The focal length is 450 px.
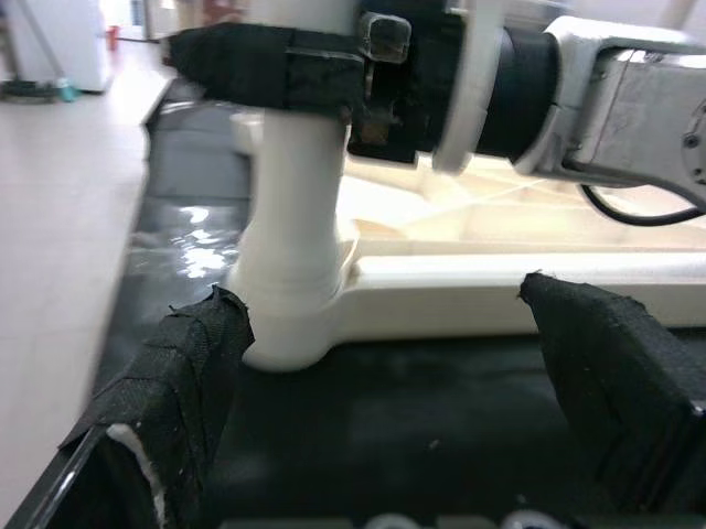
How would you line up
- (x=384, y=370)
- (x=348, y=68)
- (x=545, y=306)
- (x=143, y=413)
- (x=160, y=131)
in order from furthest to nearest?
(x=160, y=131) → (x=384, y=370) → (x=348, y=68) → (x=545, y=306) → (x=143, y=413)

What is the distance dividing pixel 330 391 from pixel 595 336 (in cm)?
15.7

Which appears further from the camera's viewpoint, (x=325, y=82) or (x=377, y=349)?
(x=377, y=349)

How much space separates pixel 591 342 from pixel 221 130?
53.8cm

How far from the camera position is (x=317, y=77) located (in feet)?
0.46

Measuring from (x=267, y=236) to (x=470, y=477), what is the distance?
0.14 m

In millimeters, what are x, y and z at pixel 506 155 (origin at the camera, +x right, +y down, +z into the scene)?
(57, -40, 172)

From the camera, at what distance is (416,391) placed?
22.4cm

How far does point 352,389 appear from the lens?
0.714 ft

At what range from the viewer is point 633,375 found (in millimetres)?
67

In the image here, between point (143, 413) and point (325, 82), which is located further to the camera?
point (325, 82)

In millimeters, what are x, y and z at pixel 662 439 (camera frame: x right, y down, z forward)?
(42, 25, 62)

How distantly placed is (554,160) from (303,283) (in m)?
0.12

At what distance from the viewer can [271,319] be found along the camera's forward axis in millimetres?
207

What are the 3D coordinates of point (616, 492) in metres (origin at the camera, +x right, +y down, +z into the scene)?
(0.041, 0.037, 0.070)

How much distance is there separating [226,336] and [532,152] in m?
0.13

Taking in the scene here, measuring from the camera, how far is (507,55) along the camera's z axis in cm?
15.2

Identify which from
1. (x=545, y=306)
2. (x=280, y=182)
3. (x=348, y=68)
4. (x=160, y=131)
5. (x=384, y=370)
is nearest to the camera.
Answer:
(x=545, y=306)

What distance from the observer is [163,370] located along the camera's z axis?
6.7 cm

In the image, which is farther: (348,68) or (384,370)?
(384,370)

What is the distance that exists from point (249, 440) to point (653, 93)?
0.20m

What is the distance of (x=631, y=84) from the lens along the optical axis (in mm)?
146

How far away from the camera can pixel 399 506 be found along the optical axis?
179 mm
